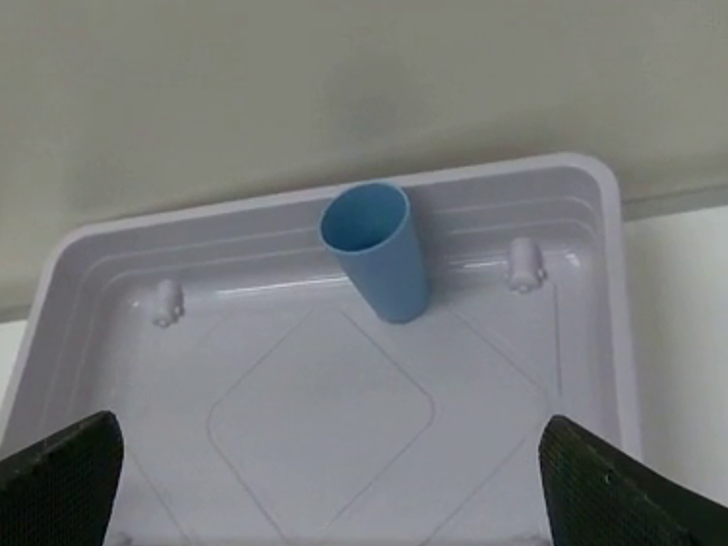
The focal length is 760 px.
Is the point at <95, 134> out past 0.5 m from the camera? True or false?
True.
